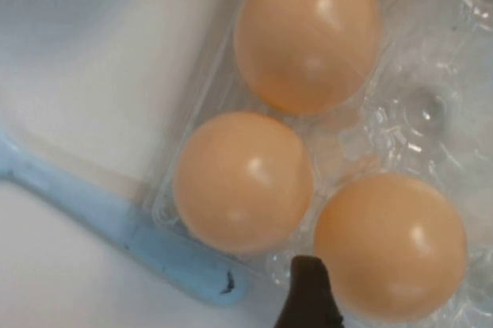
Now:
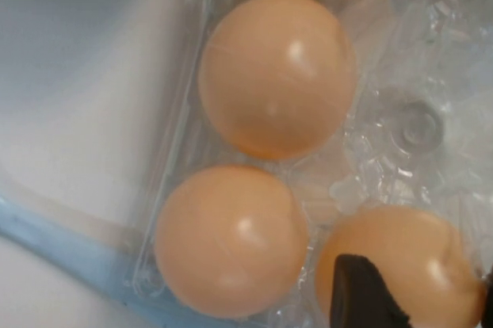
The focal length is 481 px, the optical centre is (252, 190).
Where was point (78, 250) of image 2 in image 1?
[85, 197]
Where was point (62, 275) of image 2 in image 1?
[69, 220]
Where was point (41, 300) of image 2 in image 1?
[50, 243]
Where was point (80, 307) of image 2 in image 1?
[86, 250]
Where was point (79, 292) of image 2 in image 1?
[85, 236]
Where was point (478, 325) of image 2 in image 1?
on the gripper
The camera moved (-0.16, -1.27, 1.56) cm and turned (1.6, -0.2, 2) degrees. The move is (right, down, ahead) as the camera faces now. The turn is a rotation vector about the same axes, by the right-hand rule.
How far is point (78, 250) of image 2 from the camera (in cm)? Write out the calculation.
Same point in image 1: (85, 197)
Lens distortion: small
Without the rotation = (85, 197) rotated by (-1.6, 0.2, -2) degrees = (87, 216)
Shift in y = 216 - 250 = -34 px
Pixels from centre = 216 - 190 = 26 px
Depth = (focal length × move down - pixels from centre × move ahead) / shift = (481 × (-1.27) - 26 × 1.56) / (-34) = (-610.87 - 40.56) / (-34) = -651.43 / (-34) = 19.2 cm
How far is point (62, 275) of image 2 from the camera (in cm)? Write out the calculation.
Same point in image 1: (69, 220)
Lens distortion: small
Without the rotation = (69, 220) rotated by (-1.6, 0.2, -2) degrees = (72, 240)
Shift in y = 240 - 275 = -35 px
Pixels from centre = 240 - 190 = 50 px
Depth = (focal length × move down - pixels from centre × move ahead) / shift = (481 × (-1.27) - 50 × 1.56) / (-35) = (-610.87 - 78) / (-35) = -688.87 / (-35) = 19.7 cm
